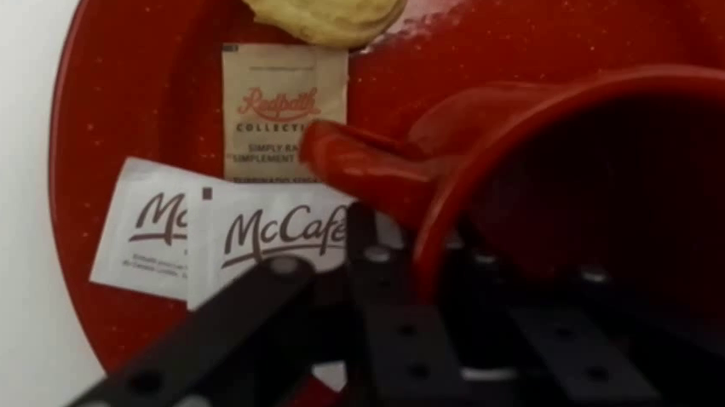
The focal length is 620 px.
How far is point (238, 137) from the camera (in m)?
0.217
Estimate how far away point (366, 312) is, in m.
0.102
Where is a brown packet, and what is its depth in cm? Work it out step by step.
Position in the image: (286, 79)
Endpoints: (285, 45), (285, 182)
Size in the image = 182 - 45 = 137 px
Actual size ≈ 4.7 cm
Depth = focal length * actual size / size in the image = 620 * 4.7 / 137 = 21.3 cm
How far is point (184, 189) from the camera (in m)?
0.210
